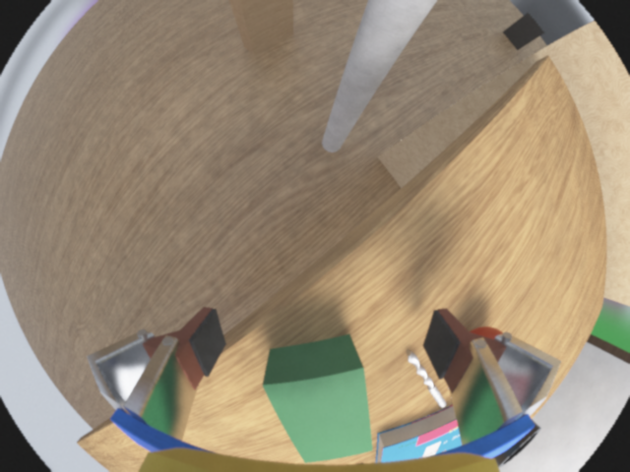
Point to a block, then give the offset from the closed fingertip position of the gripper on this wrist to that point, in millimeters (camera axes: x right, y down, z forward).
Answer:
(320, 397), offset (-2, 26, -14)

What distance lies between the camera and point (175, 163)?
35.65 inches

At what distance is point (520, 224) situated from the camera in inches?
4.30

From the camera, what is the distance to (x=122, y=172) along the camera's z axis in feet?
2.885

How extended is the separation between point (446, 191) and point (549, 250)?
5.70 inches

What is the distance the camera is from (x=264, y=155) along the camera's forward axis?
0.935 meters

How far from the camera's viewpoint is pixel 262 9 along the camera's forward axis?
22.50 inches

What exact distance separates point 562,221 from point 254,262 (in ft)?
3.342

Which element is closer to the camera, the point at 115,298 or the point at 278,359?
the point at 278,359

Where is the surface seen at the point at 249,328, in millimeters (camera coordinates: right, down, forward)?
(-34, 49, 105)

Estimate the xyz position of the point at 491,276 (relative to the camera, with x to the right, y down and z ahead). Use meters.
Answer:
(0.117, 0.027, 0.111)

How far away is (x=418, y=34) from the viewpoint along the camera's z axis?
898 mm

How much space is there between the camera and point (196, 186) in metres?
0.926

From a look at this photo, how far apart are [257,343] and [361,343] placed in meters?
0.056

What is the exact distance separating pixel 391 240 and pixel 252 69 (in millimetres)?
1220

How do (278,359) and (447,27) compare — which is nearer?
(278,359)

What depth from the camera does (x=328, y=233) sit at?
98.9 centimetres

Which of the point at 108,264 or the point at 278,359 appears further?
the point at 108,264
